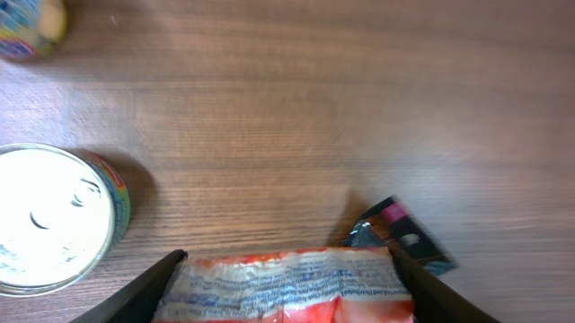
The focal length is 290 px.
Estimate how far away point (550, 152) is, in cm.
25.3
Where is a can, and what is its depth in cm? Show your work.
Pixel: (65, 202)
Endpoints: (65, 151), (65, 286)
Apparent span = 286 - 151 = 135 px
Physical span ≈ 6.9 cm
Depth = focal length * physical span / apparent span = 290 * 6.9 / 135 = 14.8 cm
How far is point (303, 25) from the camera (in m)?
0.204
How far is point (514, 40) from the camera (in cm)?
24.3
